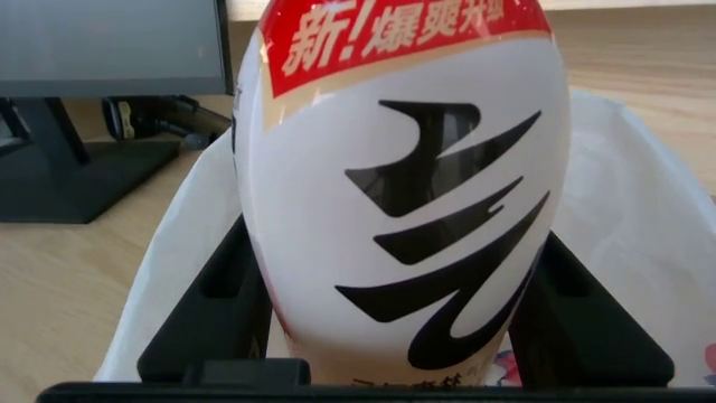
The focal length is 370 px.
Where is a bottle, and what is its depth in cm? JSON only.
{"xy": [401, 132], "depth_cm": 5.8}
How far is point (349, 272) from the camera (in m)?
0.068
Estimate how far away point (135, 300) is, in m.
0.119
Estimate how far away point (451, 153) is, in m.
0.060
